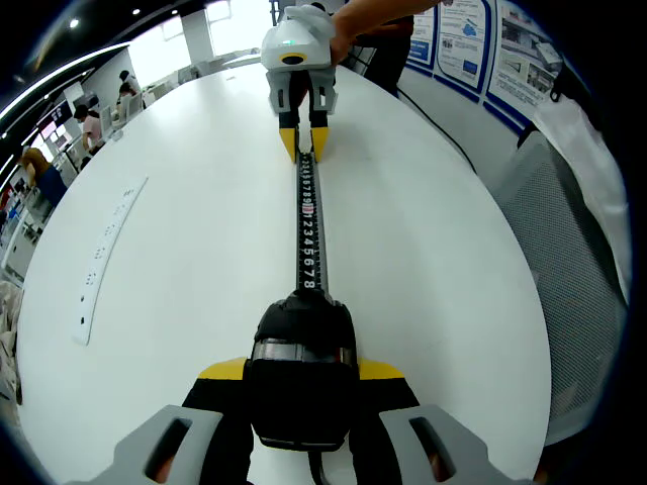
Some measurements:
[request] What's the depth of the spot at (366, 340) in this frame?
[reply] The spot at (366, 340) sits about 15.2 cm away.
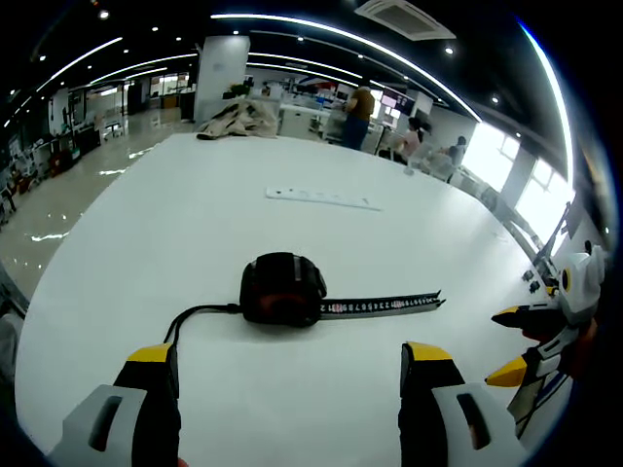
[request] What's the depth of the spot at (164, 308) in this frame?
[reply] The spot at (164, 308) sits about 20.4 cm away.
